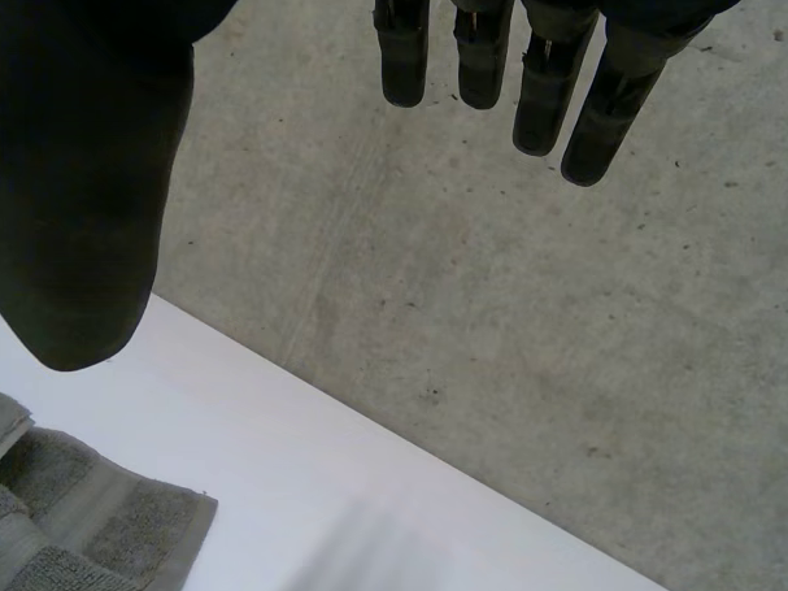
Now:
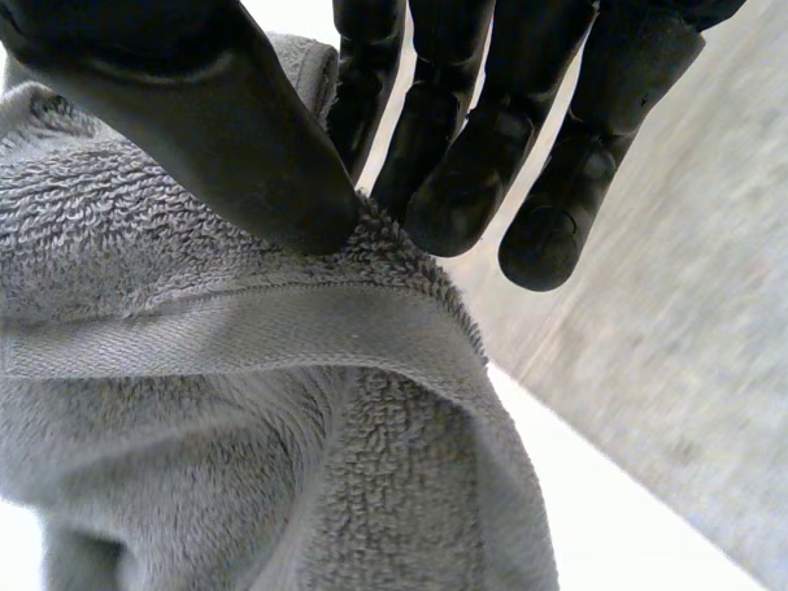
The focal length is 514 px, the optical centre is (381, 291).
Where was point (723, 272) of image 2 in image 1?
[438, 232]
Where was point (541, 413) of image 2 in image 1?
[308, 391]
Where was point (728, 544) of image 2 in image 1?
[475, 466]
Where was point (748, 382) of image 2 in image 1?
[470, 324]
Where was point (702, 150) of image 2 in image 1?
[408, 126]
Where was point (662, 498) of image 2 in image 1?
[422, 442]
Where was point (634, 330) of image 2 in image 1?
[377, 295]
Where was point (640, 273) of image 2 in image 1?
[375, 242]
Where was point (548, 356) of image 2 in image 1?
[307, 335]
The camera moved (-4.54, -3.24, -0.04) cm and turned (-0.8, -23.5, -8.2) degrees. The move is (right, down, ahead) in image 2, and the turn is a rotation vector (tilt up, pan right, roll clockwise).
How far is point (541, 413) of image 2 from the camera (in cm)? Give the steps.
Same point in image 1: (308, 391)
Lens distortion: small
Without the rotation = (308, 391) rotated by (0.8, 23.5, 8.2) degrees = (508, 389)
Disparity in x = 508 - 541 = -33 px
Pixels from centre = 508 - 381 = 127 px
Depth = (focal length * move right - pixels from centre * move ahead) / disparity = (514 * (-4.54) - 127 * (-0.04)) / (-33) = (-2333.56 - (-5.08)) / (-33) = -2328.48 / (-33) = 70.6 cm
